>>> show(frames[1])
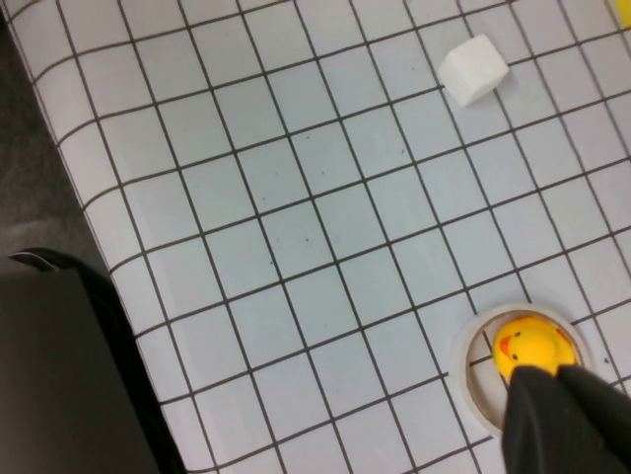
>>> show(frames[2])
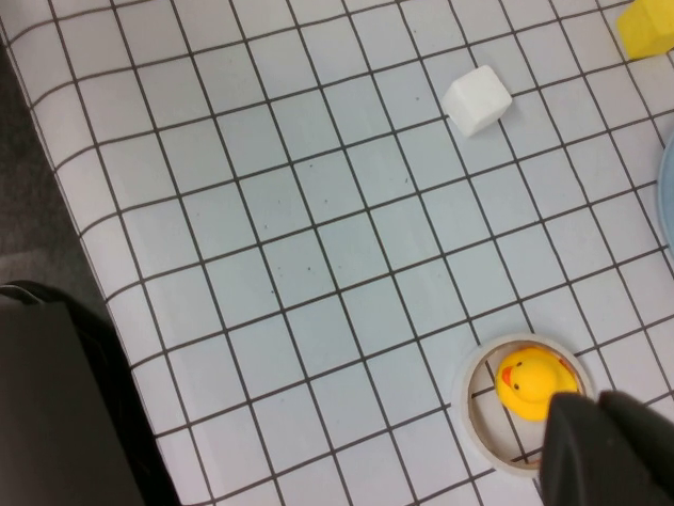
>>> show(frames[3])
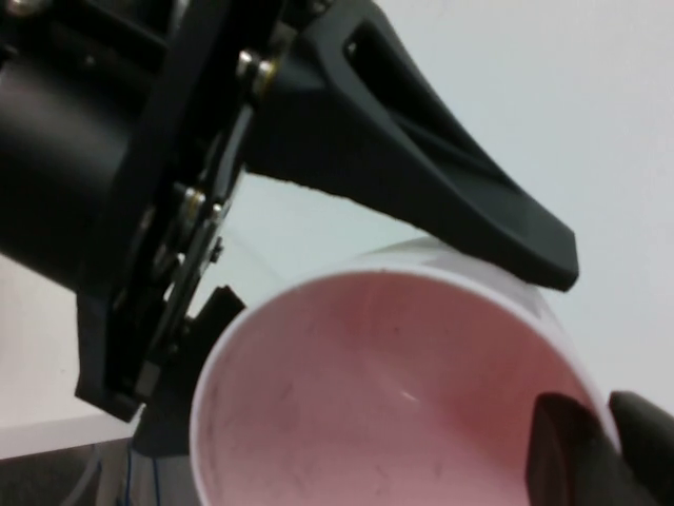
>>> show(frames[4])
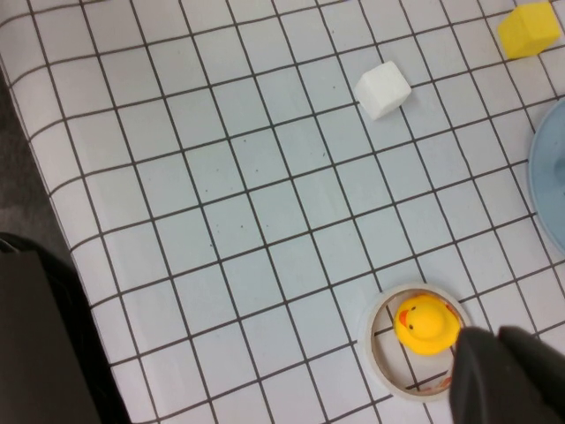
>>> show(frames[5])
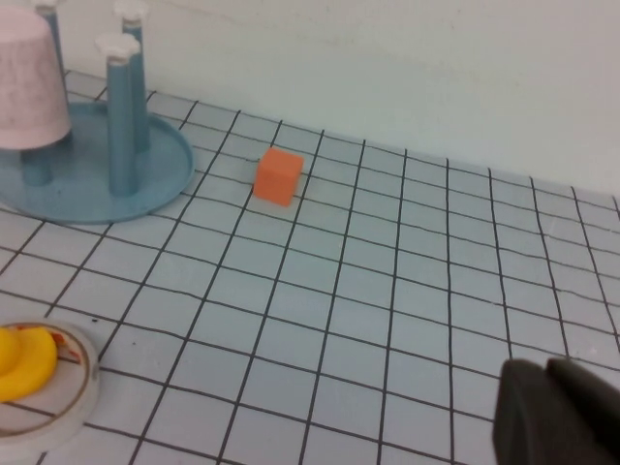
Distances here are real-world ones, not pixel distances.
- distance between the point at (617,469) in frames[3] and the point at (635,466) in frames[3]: 1.4cm
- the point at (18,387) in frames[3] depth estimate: 65.8cm
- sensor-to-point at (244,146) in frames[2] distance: 45.4cm
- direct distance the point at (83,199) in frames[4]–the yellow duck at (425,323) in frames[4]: 28.2cm
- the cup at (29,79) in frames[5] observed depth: 42.3cm
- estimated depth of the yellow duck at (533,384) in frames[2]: 40.3cm
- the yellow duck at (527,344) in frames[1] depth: 37.7cm
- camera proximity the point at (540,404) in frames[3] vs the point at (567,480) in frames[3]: The point at (567,480) in frames[3]
